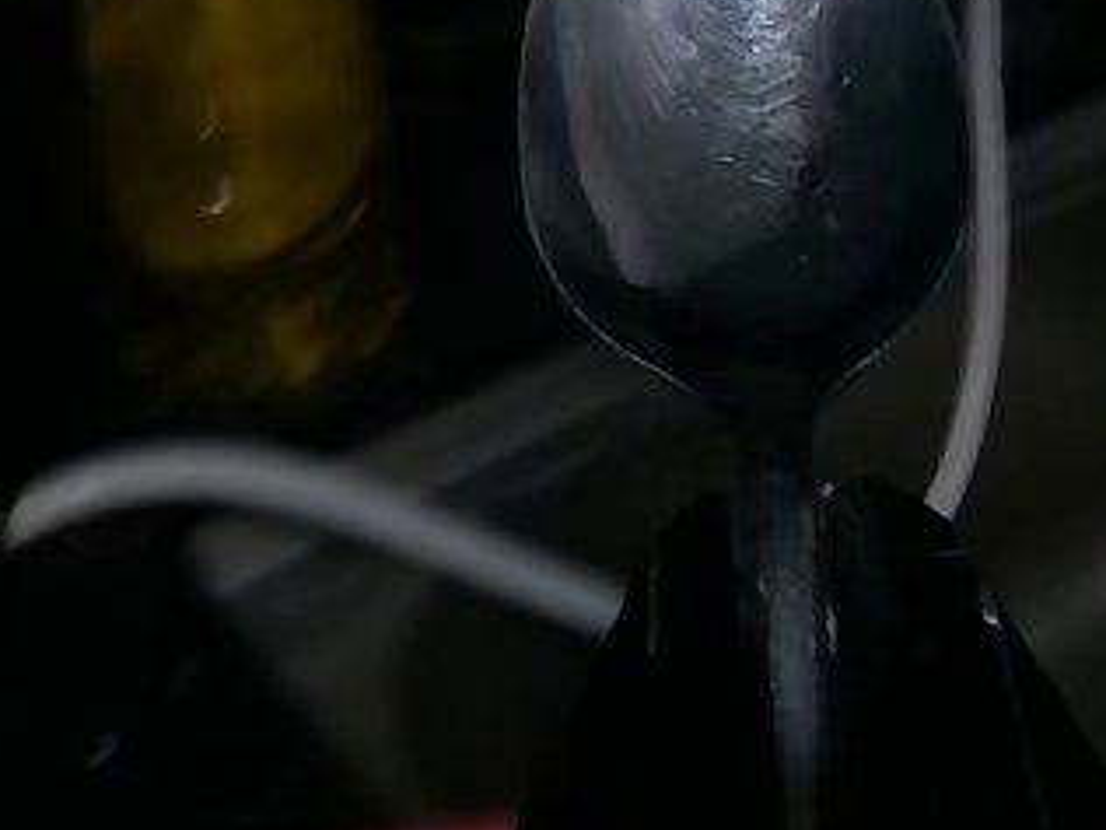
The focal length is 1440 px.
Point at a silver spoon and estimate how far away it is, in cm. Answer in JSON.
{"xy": [740, 75], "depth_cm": 11.5}
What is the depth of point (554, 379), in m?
0.407
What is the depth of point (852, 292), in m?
0.113
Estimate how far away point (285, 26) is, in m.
0.364
